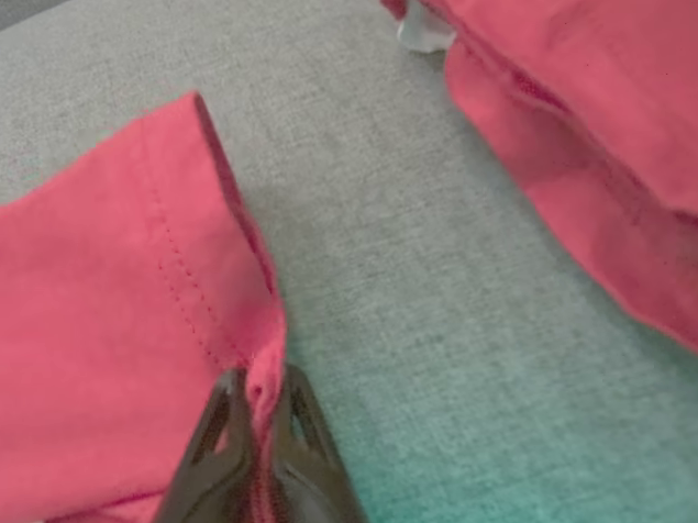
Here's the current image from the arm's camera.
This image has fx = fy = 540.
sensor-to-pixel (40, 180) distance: 153 millimetres.
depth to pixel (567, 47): 108 millimetres.
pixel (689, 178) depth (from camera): 86 millimetres.
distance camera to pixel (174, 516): 64 millimetres.
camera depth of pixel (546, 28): 112 millimetres.
